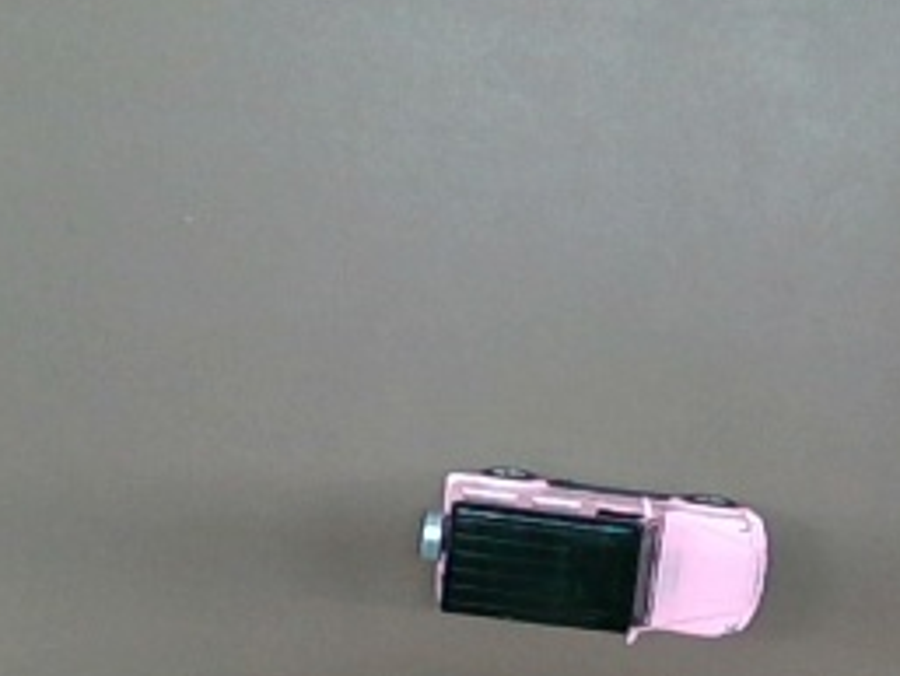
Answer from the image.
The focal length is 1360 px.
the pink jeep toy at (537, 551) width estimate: 52 mm
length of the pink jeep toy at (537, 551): 129 mm
